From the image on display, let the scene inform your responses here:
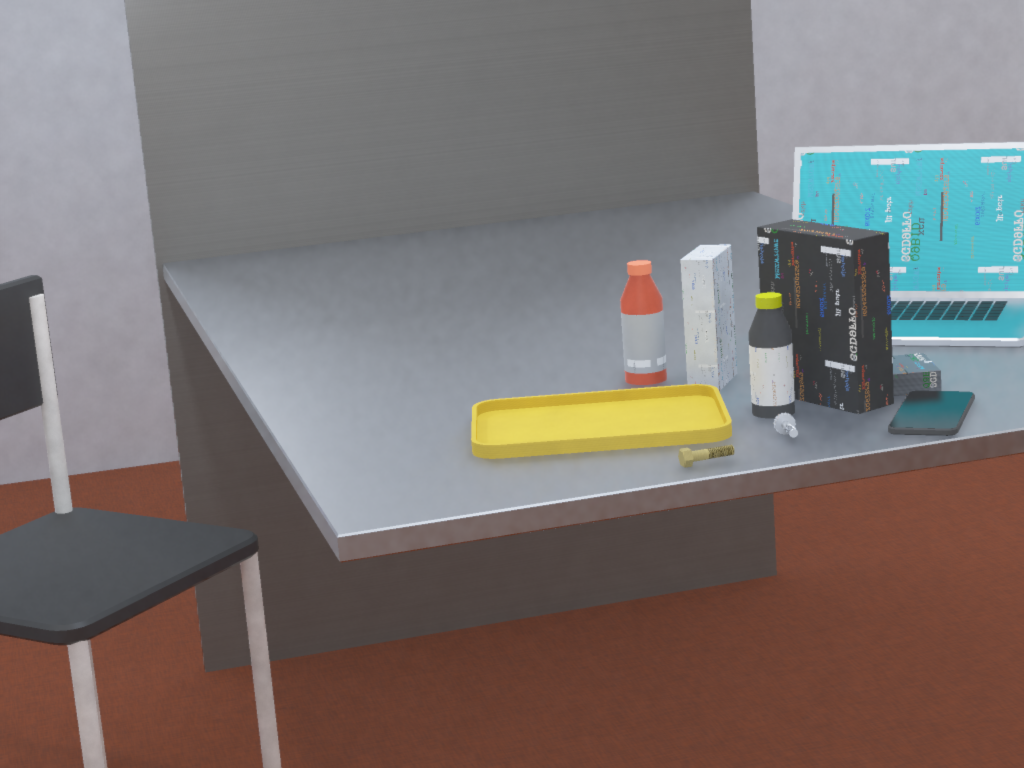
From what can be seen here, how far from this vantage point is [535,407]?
2510 millimetres

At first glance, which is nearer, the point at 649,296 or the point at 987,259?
the point at 649,296

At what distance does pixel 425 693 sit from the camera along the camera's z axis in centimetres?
368.5

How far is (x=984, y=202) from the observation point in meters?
2.872

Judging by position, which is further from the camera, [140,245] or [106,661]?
[140,245]

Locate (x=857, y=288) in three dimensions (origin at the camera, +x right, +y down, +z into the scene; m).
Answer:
(0.395, -0.109, 2.349)

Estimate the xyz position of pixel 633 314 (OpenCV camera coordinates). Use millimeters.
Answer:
(152, -87, 2568)

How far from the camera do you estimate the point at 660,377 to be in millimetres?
2591

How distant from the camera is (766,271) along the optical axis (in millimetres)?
2461

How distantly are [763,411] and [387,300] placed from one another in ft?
3.155

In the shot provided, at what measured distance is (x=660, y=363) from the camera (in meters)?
2.588

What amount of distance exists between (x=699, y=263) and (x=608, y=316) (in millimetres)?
501

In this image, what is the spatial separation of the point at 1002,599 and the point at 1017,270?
48.52 inches

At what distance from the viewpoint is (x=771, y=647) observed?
3772 millimetres

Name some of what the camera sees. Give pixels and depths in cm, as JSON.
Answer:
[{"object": "laptop", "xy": [932, 231], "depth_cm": 289.4}]

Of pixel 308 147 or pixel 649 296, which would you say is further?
pixel 308 147

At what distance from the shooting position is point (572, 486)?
2.196 metres

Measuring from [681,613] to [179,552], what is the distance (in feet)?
3.990
